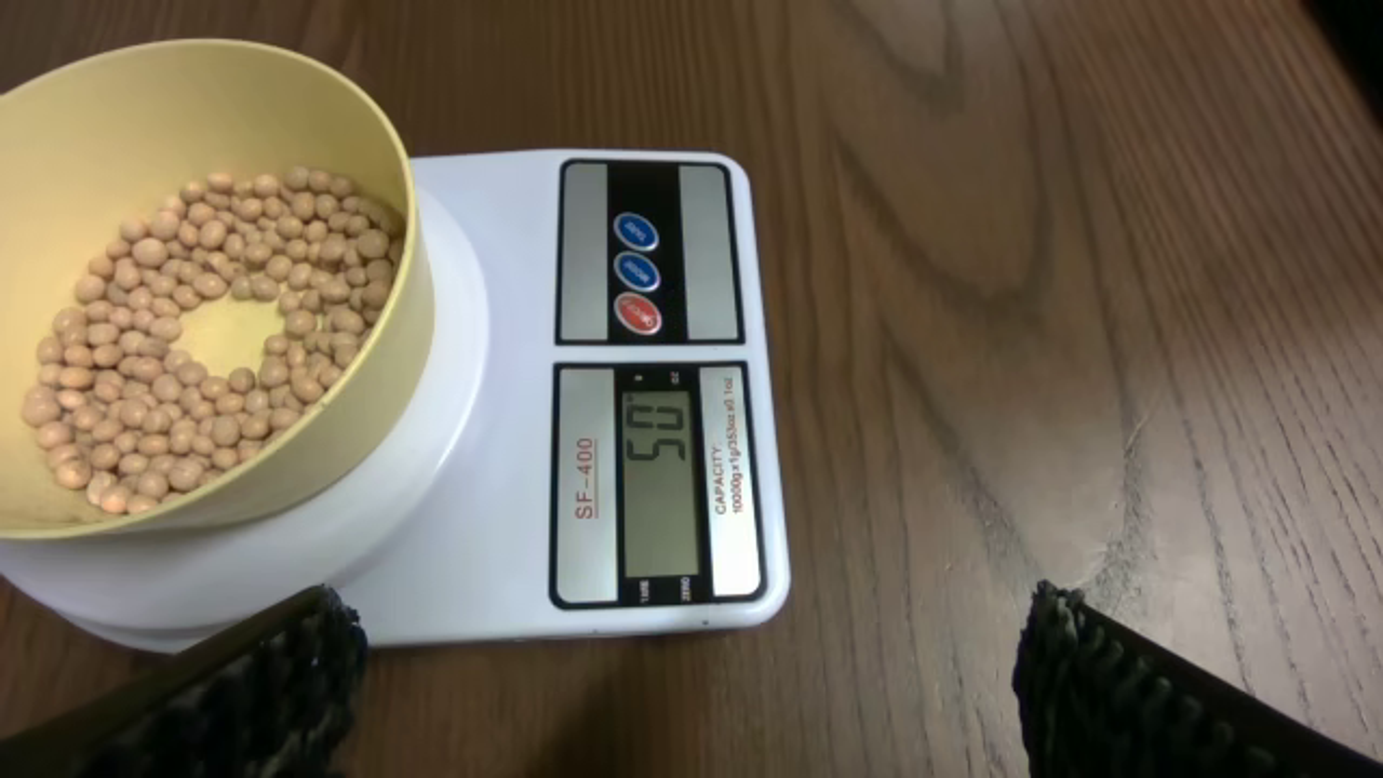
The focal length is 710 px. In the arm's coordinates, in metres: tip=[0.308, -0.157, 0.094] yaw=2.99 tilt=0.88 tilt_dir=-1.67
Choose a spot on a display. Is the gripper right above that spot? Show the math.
Display: pixel (653, 441)
Spot straight below the gripper: (715, 669)
Gap right in the picture: about -0.017 m
Gap up in the picture: about 0.058 m
Picture right, in the arm's axes = (cos(yaw), sin(yaw)) = (cos(2.99), sin(2.99)) = (-0.989, 0.151)
Picture up, in the arm's axes = (-sin(yaw), cos(yaw)) = (-0.151, -0.989)
Move = gap right * picture right + gap up * picture up = -0.017 * (-0.989, 0.151) + 0.058 * (-0.151, -0.989) = (0.008, -0.060) m
Goal = tip + move = (0.308, -0.157) + (0.008, -0.060) = (0.316, -0.217) m
Length of the move = sqrt(0.008^2 + (-0.060)^2) = 0.061 m
Lined up (within 0.02 m)? 0.061 >= 0.02, so no
